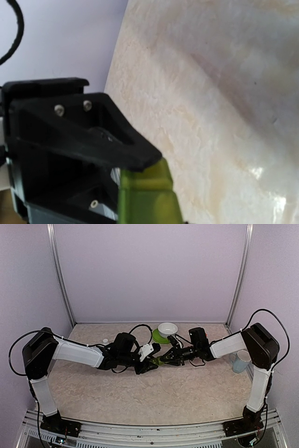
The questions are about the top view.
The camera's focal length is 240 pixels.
- the strip @ 145,196 depth (millimeters): 92
- deeper object, the point at 282,132 vs the point at 190,13: point at 190,13
- depth reading for the point at 200,171 (millimeters): 234
- camera-nearest of the point at 264,65 and the point at 203,24: point at 264,65
- measured depth of the point at 223,187 (millimeters): 200
- camera depth of the point at 171,85 (millimeters): 317
- real distance the strip @ 145,196 to the point at 282,132 (millimeters): 114
